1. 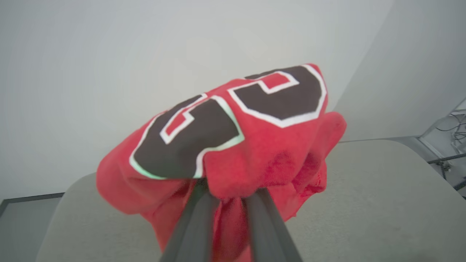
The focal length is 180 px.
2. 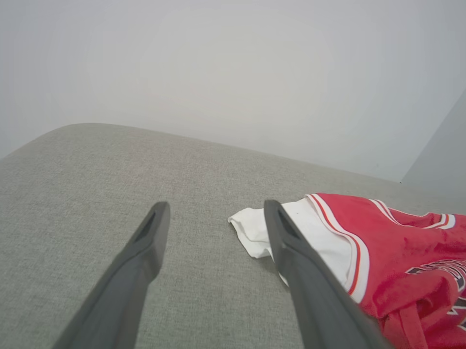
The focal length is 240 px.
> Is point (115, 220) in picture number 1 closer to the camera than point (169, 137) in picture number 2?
yes
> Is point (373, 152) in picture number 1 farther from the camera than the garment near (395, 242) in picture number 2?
yes
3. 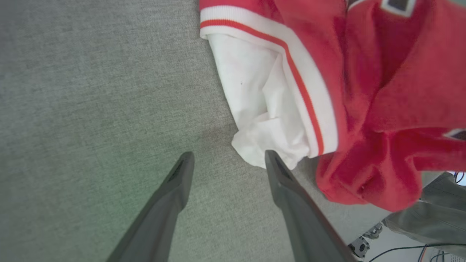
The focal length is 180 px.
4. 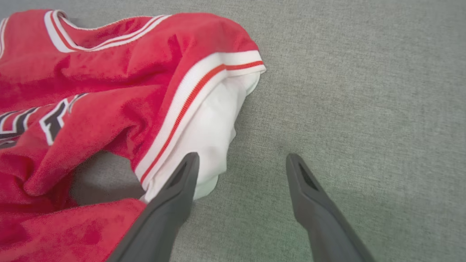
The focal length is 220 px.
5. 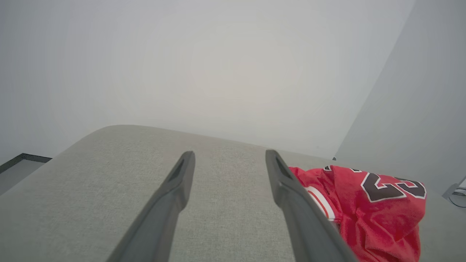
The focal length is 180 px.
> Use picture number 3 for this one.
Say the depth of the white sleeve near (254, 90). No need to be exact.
13 centimetres
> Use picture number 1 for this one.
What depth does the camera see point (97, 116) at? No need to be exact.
52 centimetres
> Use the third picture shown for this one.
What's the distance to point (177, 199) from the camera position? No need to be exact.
8 centimetres
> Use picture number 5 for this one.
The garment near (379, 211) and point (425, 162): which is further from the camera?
point (425, 162)
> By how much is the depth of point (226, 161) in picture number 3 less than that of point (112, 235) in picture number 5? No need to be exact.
8 centimetres
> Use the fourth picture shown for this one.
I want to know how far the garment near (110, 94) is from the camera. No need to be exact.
14 centimetres
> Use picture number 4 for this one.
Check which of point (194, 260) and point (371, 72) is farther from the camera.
point (371, 72)
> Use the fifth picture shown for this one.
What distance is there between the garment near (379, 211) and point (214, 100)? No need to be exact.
58 centimetres
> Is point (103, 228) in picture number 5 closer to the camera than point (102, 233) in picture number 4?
no
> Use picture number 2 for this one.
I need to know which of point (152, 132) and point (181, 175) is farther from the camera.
point (152, 132)
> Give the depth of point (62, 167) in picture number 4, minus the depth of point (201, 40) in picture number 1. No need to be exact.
-31 centimetres
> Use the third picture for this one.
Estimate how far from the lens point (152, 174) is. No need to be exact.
12 centimetres
